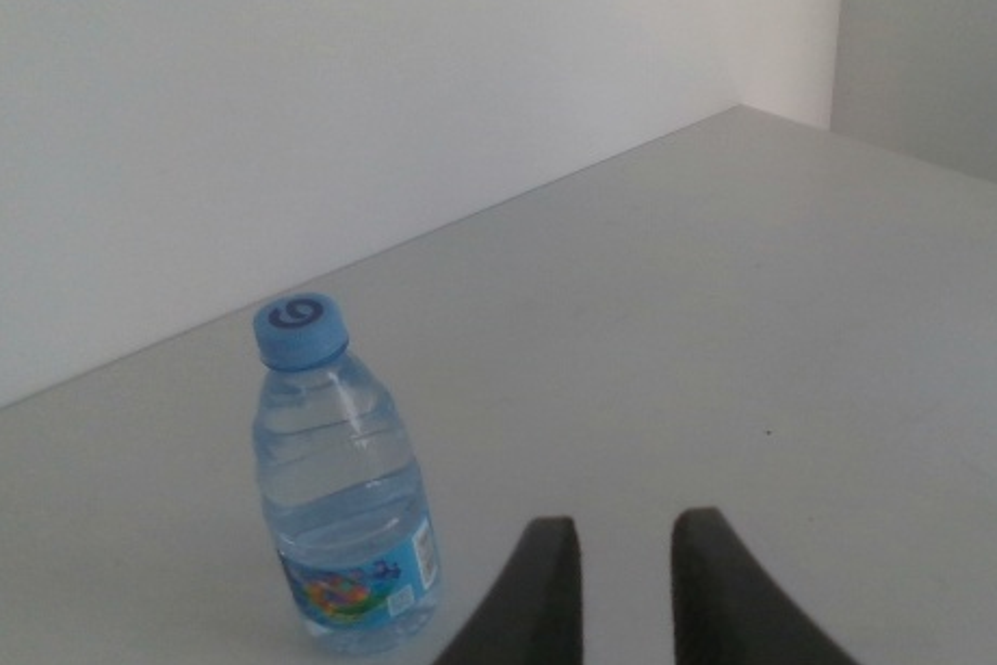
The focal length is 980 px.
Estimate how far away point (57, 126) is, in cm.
55.9
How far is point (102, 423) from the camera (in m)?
0.593
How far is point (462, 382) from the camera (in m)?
0.607
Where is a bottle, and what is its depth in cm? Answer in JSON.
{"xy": [343, 503], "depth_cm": 39.7}
